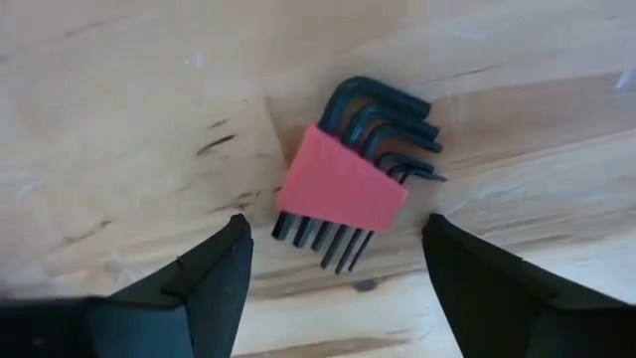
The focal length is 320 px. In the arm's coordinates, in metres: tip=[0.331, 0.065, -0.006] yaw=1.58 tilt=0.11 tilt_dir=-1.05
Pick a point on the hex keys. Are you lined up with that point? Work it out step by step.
Hex keys: at (350, 184)
Where the gripper would land: (348, 230)
Gap right in the picture ≈ 0.000 m
Gap up in the picture ≈ 0.020 m
Picture right, in the arm's axes = (cos(yaw), sin(yaw)) = (cos(1.58), sin(1.58)) = (-0.009, 1.000)
Picture up, in the arm's axes = (-sin(yaw), cos(yaw)) = (-1.000, -0.009)
Move = gap right × picture right + gap up × picture up = 0.000 × (-0.009, 1.000) + 0.020 × (-1.000, -0.009) = (-0.020, 0.000) m
New position = tip + move = (0.331, 0.065) + (-0.020, 0.000) = (0.311, 0.065) m
Distance to move = √((-0.020)² + 0.000²) = 0.02000 m
Lined up (within 0.02 m)? 0.02000 ≥ 0.02, so no
